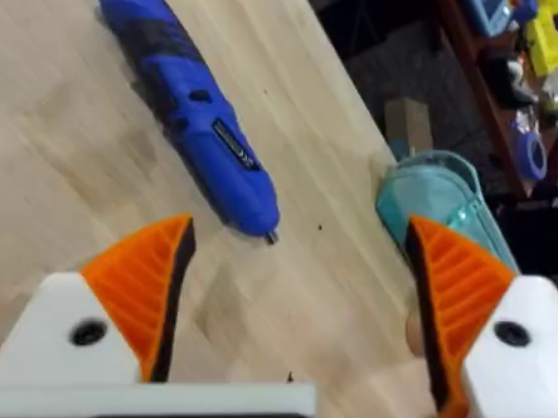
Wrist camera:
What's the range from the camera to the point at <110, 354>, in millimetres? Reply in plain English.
The distance between the lens and the point at <110, 354> is 112 millimetres.

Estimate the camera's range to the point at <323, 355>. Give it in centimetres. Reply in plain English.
Looking through the camera, the point at <323, 355> is about 31.5 centimetres away.

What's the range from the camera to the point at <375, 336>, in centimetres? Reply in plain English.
Seen from the camera, the point at <375, 336> lies at a depth of 35.9 centimetres.

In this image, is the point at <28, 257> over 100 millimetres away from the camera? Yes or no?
yes

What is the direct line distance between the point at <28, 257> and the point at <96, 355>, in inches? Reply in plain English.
As the crow flies, the point at <28, 257> to the point at <96, 355> is 2.8 inches.

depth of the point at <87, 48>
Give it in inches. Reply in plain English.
Along the camera's viewing axis, the point at <87, 48> is 6.2 inches out.

